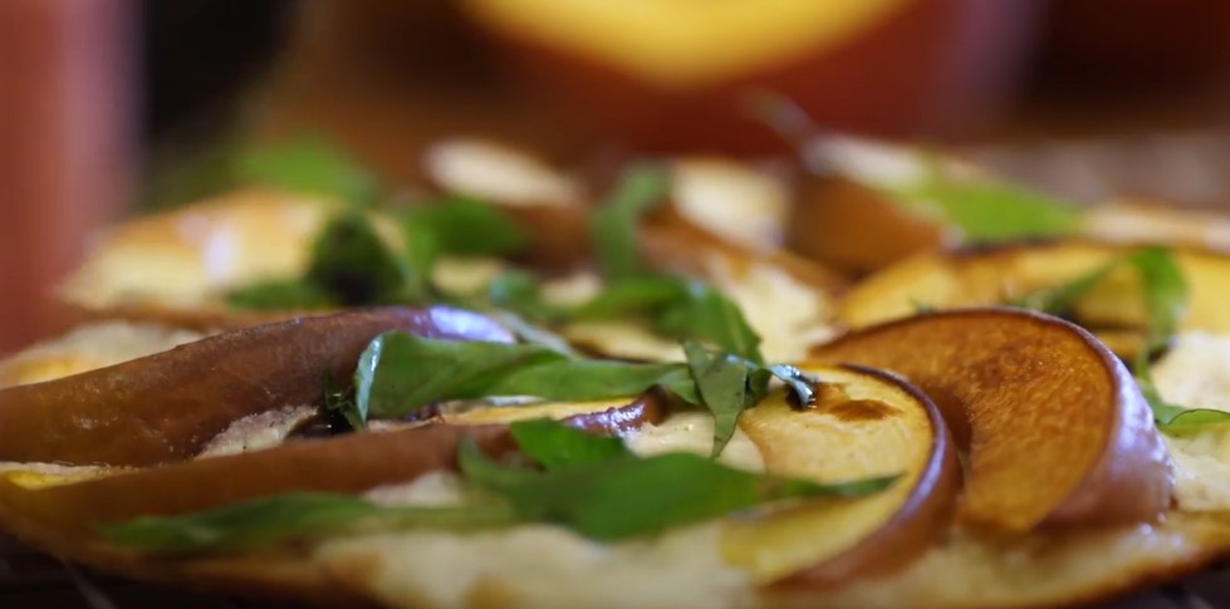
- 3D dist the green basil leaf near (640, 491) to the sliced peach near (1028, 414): 6.1 cm
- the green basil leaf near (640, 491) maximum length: 5.6 cm
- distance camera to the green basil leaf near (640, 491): 27.3 cm
